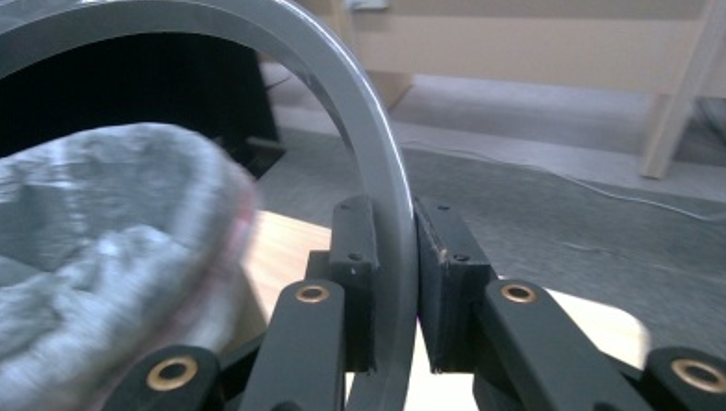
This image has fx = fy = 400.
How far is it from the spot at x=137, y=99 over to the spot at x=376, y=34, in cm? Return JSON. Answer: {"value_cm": 93.3}
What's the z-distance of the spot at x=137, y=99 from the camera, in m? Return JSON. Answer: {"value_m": 1.363}
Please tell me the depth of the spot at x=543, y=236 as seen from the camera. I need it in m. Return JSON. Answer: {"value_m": 1.337}
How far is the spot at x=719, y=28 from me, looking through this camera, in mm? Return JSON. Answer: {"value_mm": 1111}
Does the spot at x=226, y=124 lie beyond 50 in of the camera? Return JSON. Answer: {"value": true}
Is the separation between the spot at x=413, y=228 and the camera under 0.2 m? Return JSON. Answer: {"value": true}
